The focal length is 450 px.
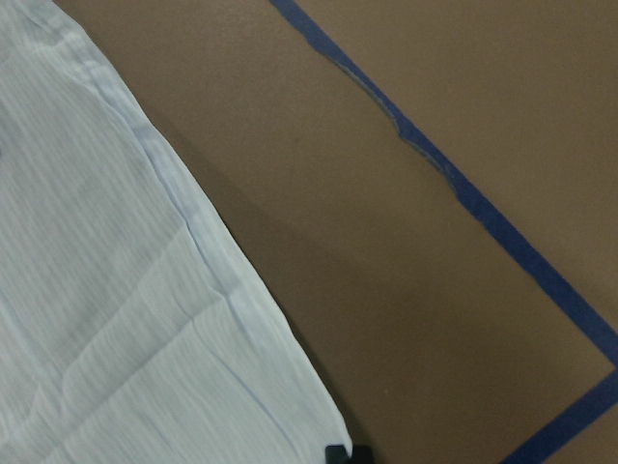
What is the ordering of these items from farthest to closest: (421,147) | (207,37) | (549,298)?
1. (207,37)
2. (421,147)
3. (549,298)

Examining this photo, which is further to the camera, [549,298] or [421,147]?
[421,147]

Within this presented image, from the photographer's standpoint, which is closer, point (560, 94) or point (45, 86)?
point (560, 94)

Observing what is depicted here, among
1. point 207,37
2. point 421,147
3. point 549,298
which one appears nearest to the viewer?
point 549,298

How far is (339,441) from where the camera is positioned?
0.18 meters

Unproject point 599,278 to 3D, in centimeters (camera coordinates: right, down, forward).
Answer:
(12.5, 2.1, 19.3)

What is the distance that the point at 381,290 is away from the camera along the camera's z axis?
21.1 cm

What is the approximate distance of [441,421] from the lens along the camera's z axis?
198 millimetres

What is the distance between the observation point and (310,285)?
21.7 centimetres

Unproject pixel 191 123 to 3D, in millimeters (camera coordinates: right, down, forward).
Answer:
(-65, -58, 243)

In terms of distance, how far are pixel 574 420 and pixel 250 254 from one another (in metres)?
0.16

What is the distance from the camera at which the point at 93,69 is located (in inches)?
10.03

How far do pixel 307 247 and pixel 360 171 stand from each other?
0.05 meters

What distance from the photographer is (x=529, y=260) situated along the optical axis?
20.0cm

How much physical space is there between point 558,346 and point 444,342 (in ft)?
0.16

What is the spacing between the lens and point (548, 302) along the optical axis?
196 mm

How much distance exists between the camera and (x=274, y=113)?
9.22 inches

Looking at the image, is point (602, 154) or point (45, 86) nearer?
point (602, 154)

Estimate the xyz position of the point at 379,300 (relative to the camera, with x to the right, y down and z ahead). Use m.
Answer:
(0.033, 0.033, 0.210)

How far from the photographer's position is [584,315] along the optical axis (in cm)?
19.2

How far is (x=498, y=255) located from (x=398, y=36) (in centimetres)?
12.0

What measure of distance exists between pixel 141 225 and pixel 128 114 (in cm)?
6.3

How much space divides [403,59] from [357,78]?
24 millimetres
